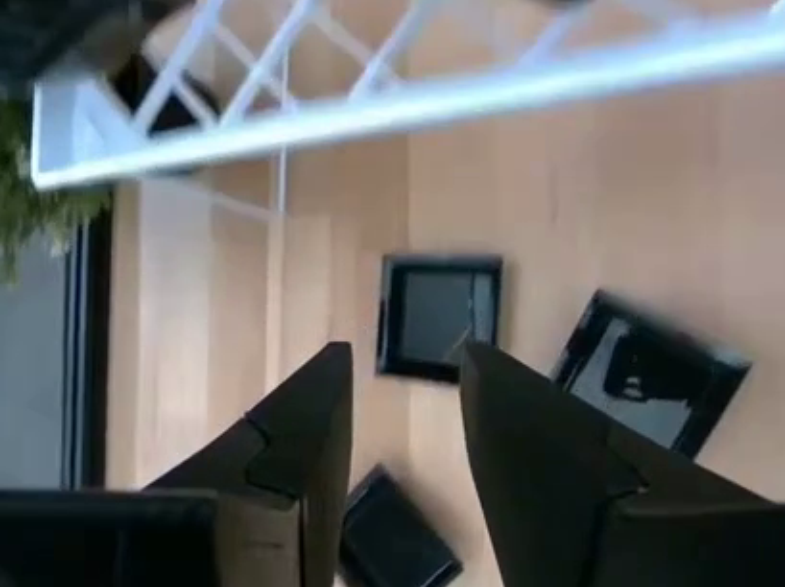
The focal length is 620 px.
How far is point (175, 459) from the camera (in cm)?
39.7
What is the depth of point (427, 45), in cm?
33.0
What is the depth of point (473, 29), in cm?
31.8
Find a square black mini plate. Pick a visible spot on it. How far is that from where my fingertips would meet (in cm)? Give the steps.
Where the fingertips would meet: at (393, 375), depth ≈ 11.0 cm
Square black mini plate: at (438, 288), depth ≈ 30.7 cm
Ahead = object depth - fingertip depth = 30.7 - 11.0 = 19.7 cm
Right of the fingertips ≈ 4.1 cm
Down from the fingertips ≈ -0.8 cm
Total distance = sqrt(ahead^2 + right^2 + down^2) = sqrt(19.7^2 + 4.1^2 + (-0.8)^2) = 20.1 cm
